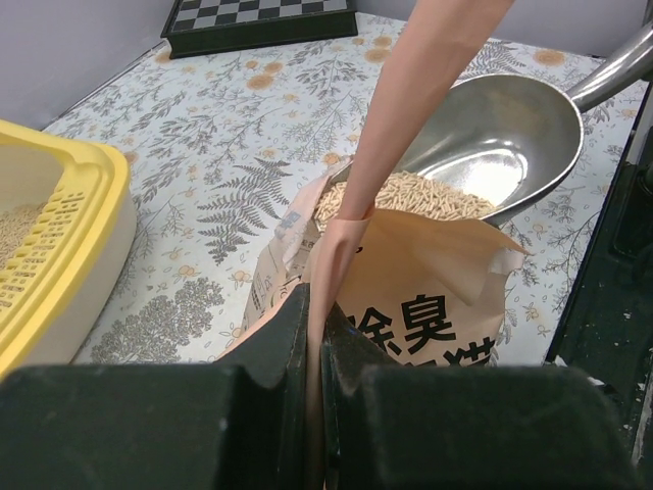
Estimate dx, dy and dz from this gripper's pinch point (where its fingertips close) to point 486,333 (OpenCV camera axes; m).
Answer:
(0.072, 0.017, 0.018)

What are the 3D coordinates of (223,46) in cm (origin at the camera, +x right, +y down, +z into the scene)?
(-15.6, -33.4, 65.6)

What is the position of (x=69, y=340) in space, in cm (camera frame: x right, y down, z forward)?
(-21.3, 7.8, 33.9)

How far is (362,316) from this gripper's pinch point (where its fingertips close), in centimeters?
2.1

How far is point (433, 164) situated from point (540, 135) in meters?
0.057

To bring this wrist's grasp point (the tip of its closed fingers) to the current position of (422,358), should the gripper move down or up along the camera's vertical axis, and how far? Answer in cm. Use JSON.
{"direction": "down", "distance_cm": 2.7}

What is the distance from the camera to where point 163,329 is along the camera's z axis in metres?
0.370

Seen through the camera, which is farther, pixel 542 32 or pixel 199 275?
pixel 542 32

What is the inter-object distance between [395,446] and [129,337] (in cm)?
38.7

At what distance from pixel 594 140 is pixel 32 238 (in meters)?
0.580

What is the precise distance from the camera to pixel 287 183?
46.4 cm

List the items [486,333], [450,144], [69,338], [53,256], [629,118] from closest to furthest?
[486,333] → [450,144] → [53,256] → [69,338] → [629,118]

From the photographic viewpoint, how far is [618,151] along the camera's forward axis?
436mm

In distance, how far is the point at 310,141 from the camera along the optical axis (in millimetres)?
502

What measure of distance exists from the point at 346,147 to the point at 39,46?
0.485 meters

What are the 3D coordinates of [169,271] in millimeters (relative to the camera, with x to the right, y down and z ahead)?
(-152, 23, 409)

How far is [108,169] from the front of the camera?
372 millimetres

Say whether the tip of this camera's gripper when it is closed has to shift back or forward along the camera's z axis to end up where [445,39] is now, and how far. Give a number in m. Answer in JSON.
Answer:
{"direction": "back", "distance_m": 0.072}

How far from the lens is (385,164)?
0.090 meters

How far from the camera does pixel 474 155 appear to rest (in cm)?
22.7

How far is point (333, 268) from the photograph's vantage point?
0.335ft

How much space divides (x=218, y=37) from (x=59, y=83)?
0.260 m

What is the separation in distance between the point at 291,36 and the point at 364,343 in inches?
26.29

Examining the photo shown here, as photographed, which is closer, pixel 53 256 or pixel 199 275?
pixel 53 256

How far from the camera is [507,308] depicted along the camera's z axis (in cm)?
34.4

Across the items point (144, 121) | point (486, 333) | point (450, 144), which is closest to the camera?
point (486, 333)

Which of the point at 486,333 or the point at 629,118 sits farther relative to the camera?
the point at 629,118
